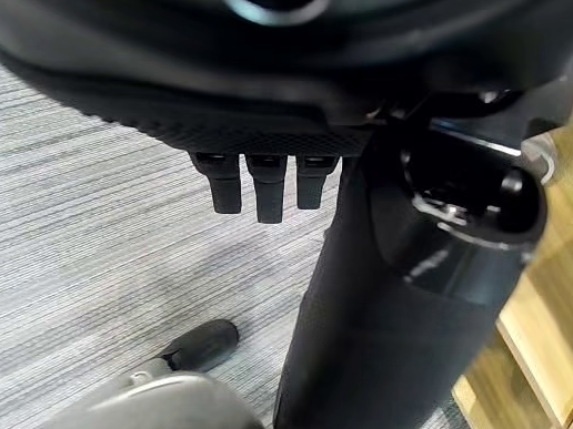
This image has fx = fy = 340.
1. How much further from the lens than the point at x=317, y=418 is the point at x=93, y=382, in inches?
The point at x=93, y=382 is 15.7 inches farther back.
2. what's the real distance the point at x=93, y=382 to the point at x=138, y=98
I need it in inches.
Roughly 21.5 inches.
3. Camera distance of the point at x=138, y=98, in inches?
It's about 2.3 inches away.
